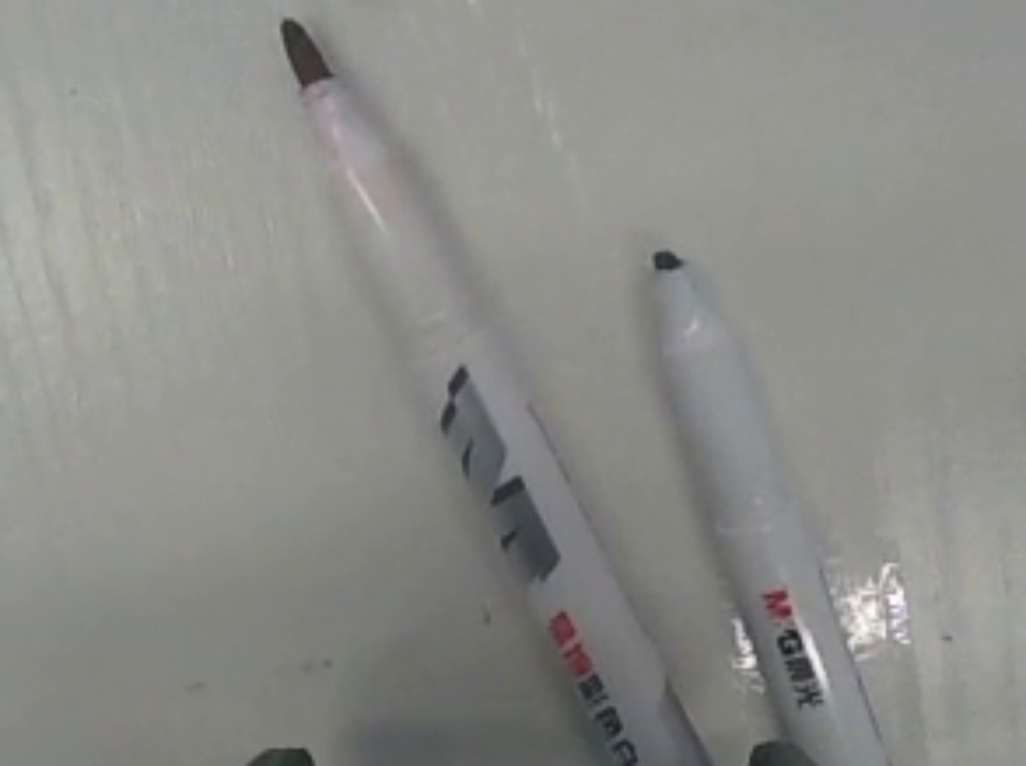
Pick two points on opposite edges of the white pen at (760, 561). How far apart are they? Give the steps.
Actual size: about 1.1 cm
Edge pixels: (727, 573), (816, 543)
Size in pixels = sqrt((816 - 727)^2 + (573 - 543)^2) = 94 px
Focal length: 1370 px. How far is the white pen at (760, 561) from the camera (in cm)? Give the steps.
Distance from the camera = focal length * actual size / size in pixels = 1370 * 1.1 / 94 = 16.0 cm
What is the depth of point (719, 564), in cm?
15.9
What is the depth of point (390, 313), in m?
0.146
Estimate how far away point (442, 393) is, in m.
0.146
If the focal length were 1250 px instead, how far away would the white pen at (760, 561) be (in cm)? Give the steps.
Distance from the camera = focal length * actual size / size in pixels = 1250 * 1.1 / 94 = 14.6 cm
